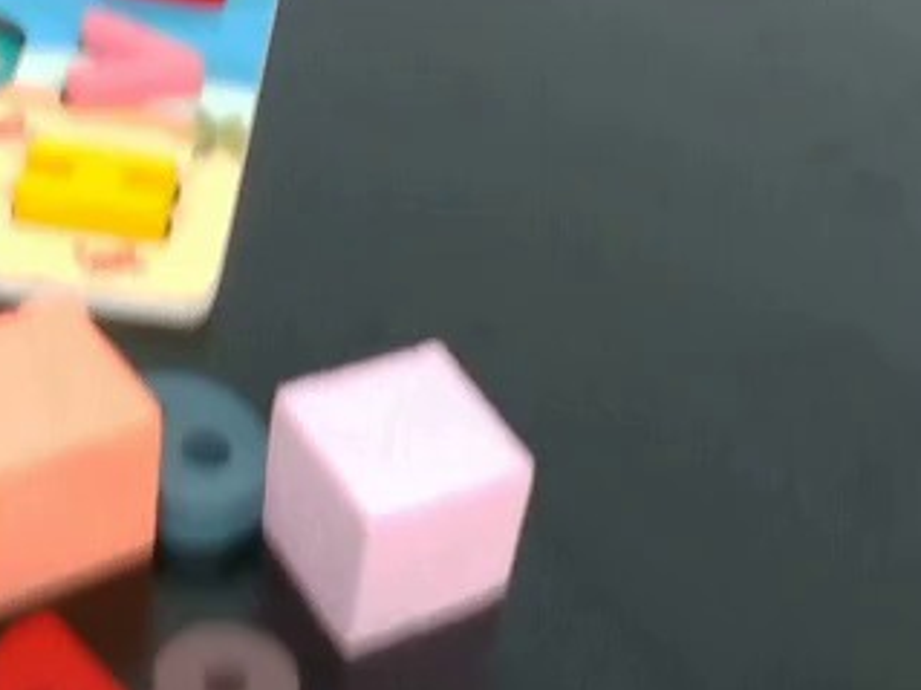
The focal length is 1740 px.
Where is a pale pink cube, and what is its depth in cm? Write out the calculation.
Position in the image: (399, 492)
Opposite edges: (350, 365), (445, 622)
Apparent span = √((445 - 350)² + (622 - 365)²) = 274 px
True span ≈ 5.1 cm
Distance from the camera = focal length × true span / apparent span = 1740 × 5.1 / 274 = 32.4 cm
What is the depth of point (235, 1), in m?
0.471
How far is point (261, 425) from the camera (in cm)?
33.9
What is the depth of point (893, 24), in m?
0.531
